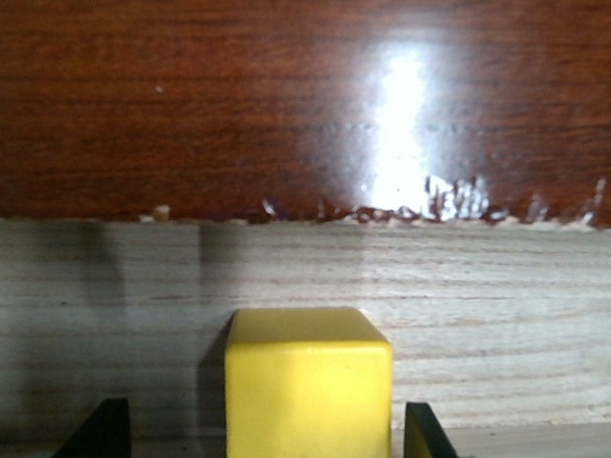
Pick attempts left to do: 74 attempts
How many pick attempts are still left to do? 74 attempts
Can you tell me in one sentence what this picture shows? A yellow block sits on a pale wood-grain surface between two dark gripper tips, with a glossy reddish-brown panel across the top.
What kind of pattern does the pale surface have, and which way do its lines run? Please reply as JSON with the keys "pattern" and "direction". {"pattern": "wood grain", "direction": "roughly horizontal"}
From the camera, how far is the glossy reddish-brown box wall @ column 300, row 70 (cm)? Somewhere near 9.3 centimeters.
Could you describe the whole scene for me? A smooth yellow block rests on a light wood-grain surface, with dark gripper tips visible on either side at the bottom. Across the top is a shiny reddish-brown wood-grain panel with a bright reflection and a rough, chipped lower edge.
